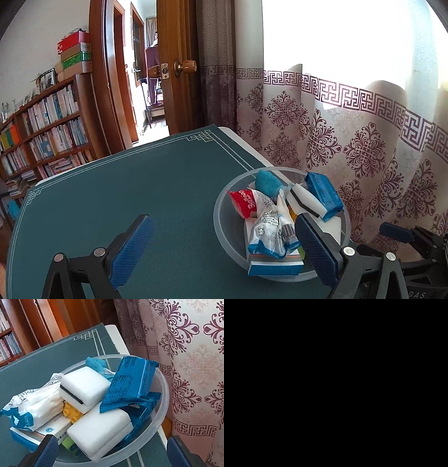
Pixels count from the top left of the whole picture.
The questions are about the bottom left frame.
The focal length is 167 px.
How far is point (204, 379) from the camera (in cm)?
29.8
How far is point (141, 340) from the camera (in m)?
0.874
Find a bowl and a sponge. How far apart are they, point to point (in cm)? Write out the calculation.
Bowl: at (161, 402), depth ≈ 19.7 cm
Sponge: at (85, 389), depth ≈ 18.5 cm
Gap in the image plane ≈ 9.1 cm
Depth gap = 19.7 − 18.5 = 1.2 cm
Total distance = √(gap in the image plane² + depth gap²) = √(9.1² + 1.2²) = 9.2 cm
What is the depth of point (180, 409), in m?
0.384
